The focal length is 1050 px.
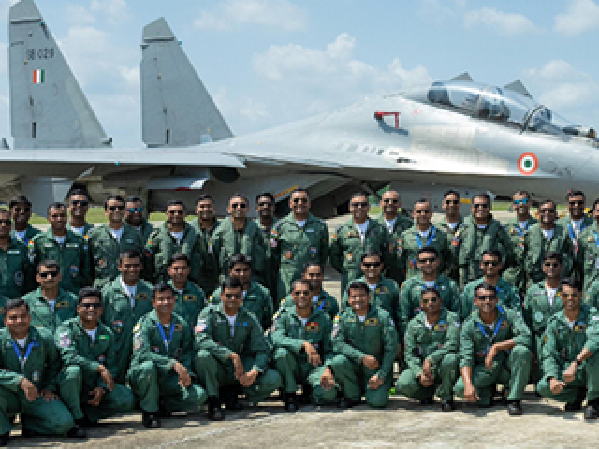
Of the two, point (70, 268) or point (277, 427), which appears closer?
point (277, 427)

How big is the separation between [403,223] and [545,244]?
130 cm

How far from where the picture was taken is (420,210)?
29.1 ft

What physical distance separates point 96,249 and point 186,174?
260 inches

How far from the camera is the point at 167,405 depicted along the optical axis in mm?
7488

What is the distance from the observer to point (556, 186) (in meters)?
13.0

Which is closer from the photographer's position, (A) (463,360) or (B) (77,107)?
(A) (463,360)

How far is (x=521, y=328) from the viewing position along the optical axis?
7441 mm

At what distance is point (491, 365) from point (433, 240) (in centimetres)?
178

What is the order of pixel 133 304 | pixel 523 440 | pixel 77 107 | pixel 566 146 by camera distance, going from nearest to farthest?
pixel 523 440 < pixel 133 304 < pixel 566 146 < pixel 77 107

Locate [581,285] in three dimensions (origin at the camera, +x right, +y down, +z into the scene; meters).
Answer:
(2.38, 0.52, 8.67)

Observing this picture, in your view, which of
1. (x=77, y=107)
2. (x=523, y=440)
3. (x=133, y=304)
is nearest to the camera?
(x=523, y=440)

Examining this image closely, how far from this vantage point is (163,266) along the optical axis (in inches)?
351

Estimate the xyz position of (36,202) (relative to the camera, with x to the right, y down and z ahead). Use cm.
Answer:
(-425, -36, 1761)

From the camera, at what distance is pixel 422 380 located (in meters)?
7.48

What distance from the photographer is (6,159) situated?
15.8 meters

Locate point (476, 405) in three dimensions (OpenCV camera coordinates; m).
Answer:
(1.28, 1.31, 7.54)

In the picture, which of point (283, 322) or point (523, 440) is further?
point (283, 322)

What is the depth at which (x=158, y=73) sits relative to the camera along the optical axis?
65.6 ft

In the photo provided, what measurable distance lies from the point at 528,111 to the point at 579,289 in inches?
226

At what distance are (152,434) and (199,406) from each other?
0.62 metres

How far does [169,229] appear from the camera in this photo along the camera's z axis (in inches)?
353

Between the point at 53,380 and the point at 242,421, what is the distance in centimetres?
128
